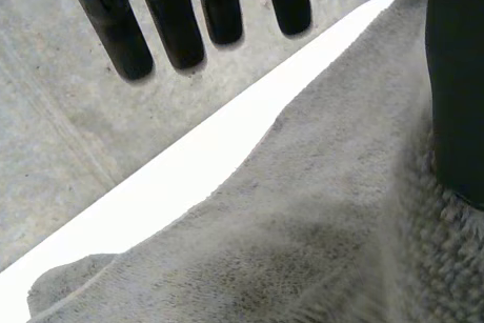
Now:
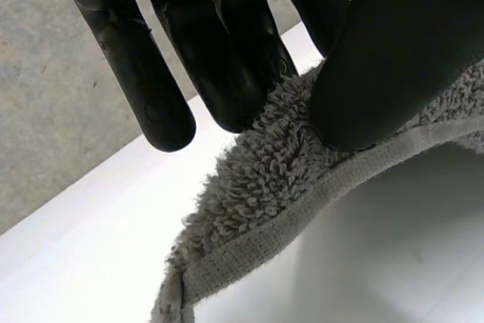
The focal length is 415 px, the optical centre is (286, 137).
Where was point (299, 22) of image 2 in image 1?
[181, 138]
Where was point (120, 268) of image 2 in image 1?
out of view
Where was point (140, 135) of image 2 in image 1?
out of view
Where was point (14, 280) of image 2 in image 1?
out of view
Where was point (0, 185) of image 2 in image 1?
out of view
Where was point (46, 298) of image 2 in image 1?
out of view
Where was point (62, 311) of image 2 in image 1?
out of view
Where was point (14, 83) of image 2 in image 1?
out of view
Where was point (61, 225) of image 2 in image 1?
out of view
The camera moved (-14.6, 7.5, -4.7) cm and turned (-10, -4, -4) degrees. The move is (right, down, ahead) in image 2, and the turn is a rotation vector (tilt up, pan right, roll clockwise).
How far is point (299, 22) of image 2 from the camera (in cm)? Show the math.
In image 1: (181, 138)
Lens distortion: small
Without the rotation = (181, 138) rotated by (10, 4, 4) degrees = (213, 59)
Parallax in x = 213 − 299 = -86 px
Pixels from centre = 213 − 286 = -73 px
Depth = (focal length × move right − pixels from centre × move ahead) / parallax = (415 × (-14.6) − (-73) × (-4.7)) / (-86) = (-6059 − 343.1) / (-86) = -6402.1 / (-86) = 74.4 cm
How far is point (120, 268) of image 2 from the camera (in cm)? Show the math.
In image 1: out of view, so can't triangulate
Estimated depth ≈ 37.6 cm
